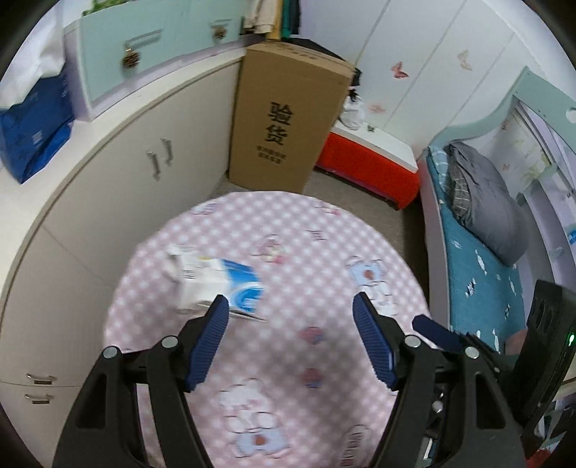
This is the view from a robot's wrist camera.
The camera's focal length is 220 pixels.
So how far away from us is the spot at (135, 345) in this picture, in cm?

23.0cm

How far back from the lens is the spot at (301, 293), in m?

0.337m

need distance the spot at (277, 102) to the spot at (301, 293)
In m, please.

0.824m

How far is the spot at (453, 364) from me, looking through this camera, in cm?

6.1cm

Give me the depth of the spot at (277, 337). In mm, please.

294mm

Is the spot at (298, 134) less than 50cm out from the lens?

no

